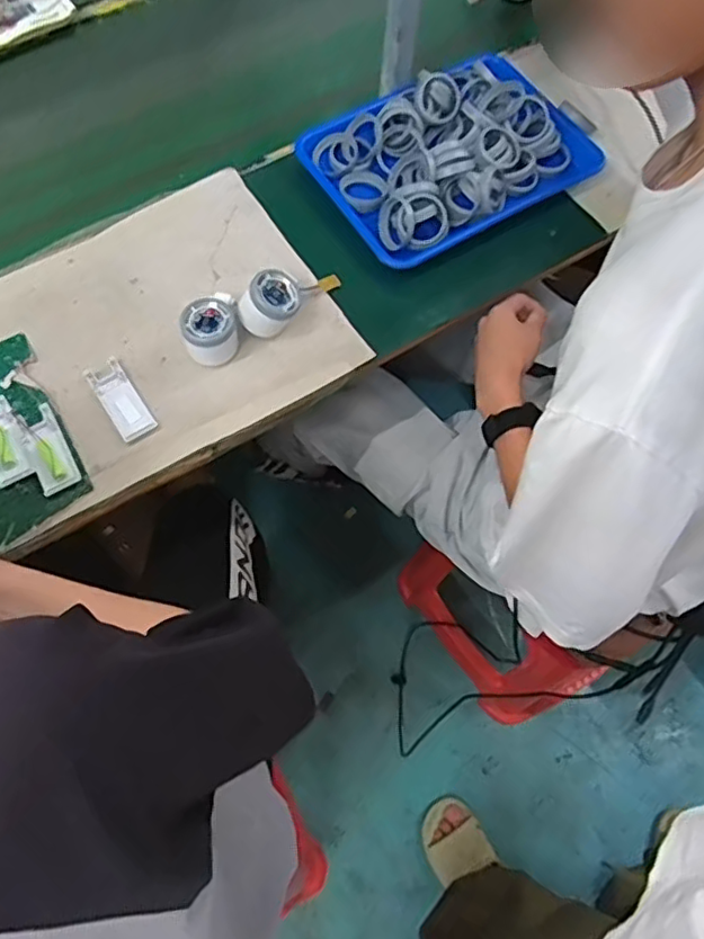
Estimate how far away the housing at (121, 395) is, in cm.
71.4
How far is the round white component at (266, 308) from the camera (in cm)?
73.0
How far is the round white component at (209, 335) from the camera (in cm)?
73.4
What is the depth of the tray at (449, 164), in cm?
84.4
